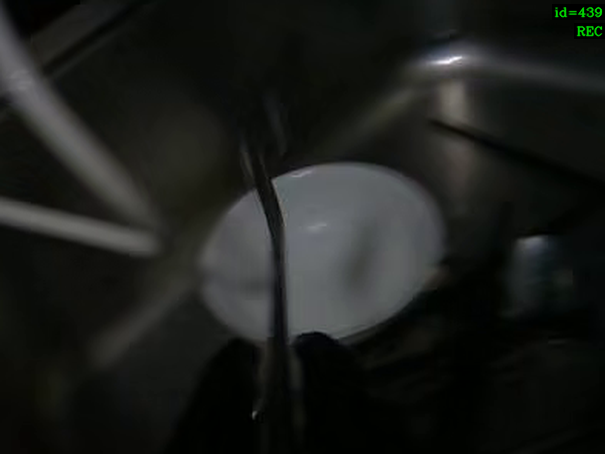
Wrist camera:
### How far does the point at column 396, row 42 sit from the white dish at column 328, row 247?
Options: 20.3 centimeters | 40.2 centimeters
20.3 centimeters

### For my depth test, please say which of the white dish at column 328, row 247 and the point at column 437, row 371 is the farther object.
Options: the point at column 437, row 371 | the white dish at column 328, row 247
the white dish at column 328, row 247

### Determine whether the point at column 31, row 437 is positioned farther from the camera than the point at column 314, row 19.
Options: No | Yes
No

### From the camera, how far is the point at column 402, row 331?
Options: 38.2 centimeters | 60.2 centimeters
38.2 centimeters

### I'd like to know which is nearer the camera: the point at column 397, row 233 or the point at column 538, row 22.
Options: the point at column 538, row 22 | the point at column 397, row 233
the point at column 397, row 233

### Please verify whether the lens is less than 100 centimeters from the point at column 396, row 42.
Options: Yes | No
Yes

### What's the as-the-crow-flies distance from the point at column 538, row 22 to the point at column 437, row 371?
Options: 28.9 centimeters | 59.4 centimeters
28.9 centimeters

